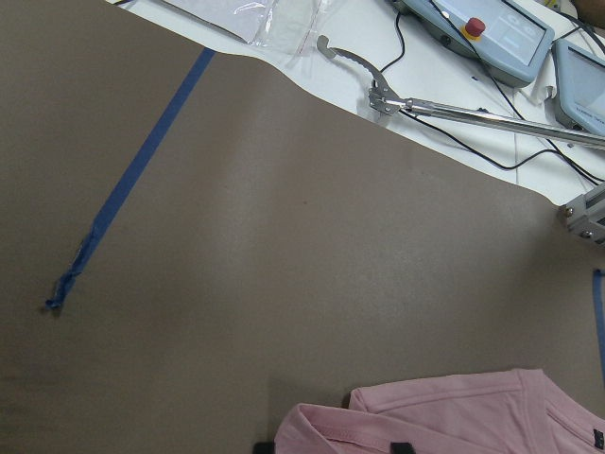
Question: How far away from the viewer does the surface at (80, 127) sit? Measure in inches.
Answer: It's about 12.1 in away.

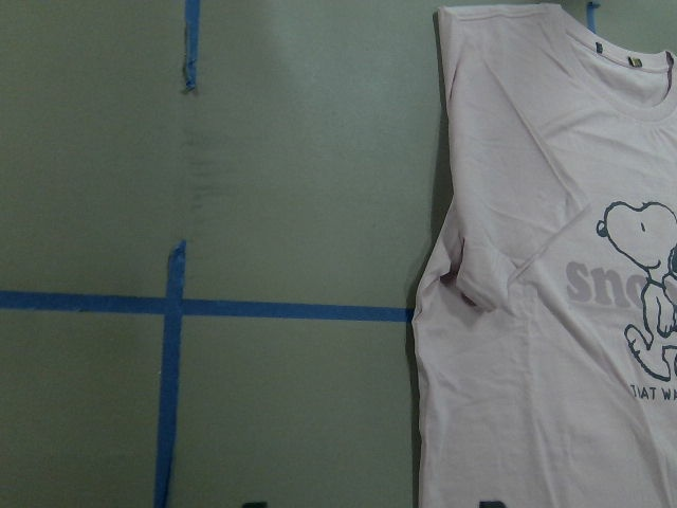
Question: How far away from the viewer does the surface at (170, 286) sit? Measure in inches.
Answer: It's about 11.6 in away.

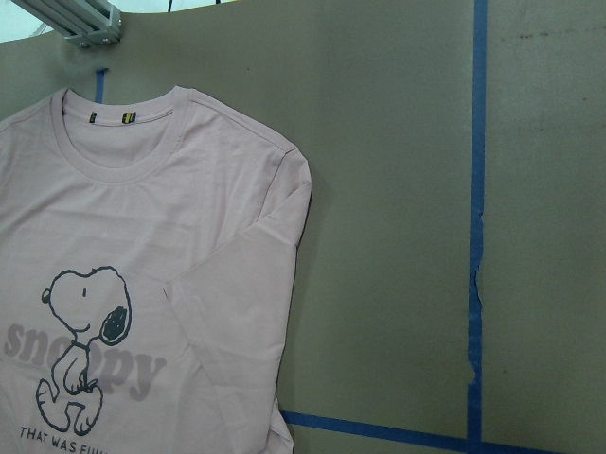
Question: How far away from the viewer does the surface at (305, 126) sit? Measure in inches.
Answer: It's about 16.1 in away.

